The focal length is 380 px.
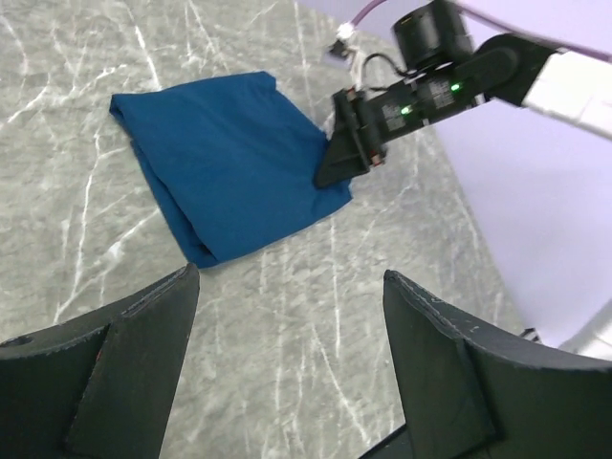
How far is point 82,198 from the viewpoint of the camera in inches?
12.88

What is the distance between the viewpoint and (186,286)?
13.4 cm

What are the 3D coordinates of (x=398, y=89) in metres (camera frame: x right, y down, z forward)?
(0.109, -0.165, 0.432)

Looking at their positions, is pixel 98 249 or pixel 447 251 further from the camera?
pixel 447 251

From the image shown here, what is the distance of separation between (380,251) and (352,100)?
0.735 feet

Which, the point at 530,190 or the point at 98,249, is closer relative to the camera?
the point at 98,249

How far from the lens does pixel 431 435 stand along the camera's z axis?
92 millimetres

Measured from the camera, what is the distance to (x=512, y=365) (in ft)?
0.19

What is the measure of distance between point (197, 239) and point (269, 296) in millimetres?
98

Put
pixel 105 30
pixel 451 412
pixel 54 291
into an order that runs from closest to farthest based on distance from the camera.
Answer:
pixel 451 412 < pixel 54 291 < pixel 105 30

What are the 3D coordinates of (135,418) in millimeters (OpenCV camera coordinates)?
(-44, 48, 96)

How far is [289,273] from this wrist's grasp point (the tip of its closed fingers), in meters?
0.29

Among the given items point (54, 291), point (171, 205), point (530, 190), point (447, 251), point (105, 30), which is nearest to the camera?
point (54, 291)

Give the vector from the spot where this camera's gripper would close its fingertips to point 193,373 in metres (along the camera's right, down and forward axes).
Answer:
(-0.092, 0.107, 0.179)

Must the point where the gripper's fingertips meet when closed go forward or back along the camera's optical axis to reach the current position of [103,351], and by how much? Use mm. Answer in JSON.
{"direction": "back", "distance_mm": 69}

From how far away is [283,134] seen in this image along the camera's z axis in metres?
0.50

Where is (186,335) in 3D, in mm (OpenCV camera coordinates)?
(-43, 38, 136)

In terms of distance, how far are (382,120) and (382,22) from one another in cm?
50.5

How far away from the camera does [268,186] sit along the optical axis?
1.485ft

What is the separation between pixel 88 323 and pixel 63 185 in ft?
0.95

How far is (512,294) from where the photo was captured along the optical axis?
77.1 cm

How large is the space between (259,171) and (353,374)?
0.27 meters

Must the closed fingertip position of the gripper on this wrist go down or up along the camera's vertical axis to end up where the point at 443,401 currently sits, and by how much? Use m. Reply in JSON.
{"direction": "down", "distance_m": 0.021}

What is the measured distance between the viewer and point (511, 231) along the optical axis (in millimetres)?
773

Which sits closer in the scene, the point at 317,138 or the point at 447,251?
the point at 317,138

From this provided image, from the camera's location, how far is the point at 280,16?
0.63 meters

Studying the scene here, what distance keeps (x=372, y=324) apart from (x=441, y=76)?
0.31m
